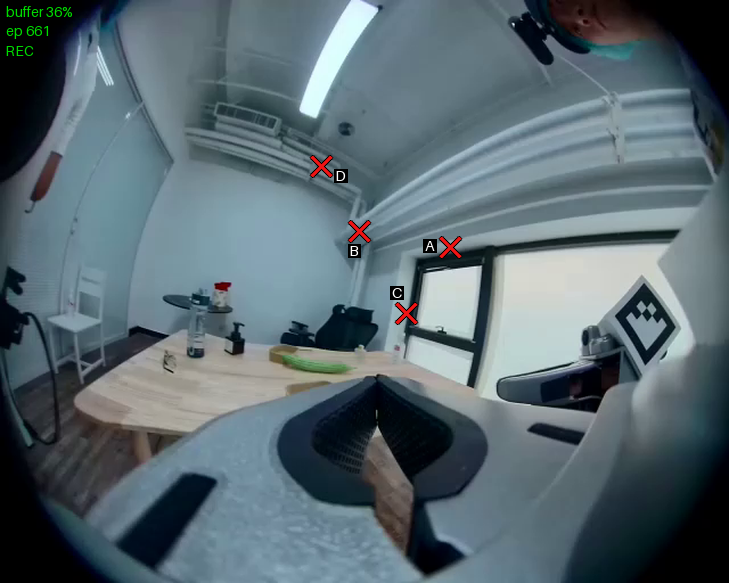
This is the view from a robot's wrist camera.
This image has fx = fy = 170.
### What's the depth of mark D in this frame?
Along the camera's viewing axis, mark D is 2.06 metres out.

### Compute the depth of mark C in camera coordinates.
The z-distance from the camera to mark C is 1.97 metres.

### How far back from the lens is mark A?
Looking through the camera, mark A is about 1.58 metres away.

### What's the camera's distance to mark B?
Looking through the camera, mark B is about 2.37 metres away.

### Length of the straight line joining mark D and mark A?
In the real scene, mark D and mark A are separated by 2.01 metres, point to point.

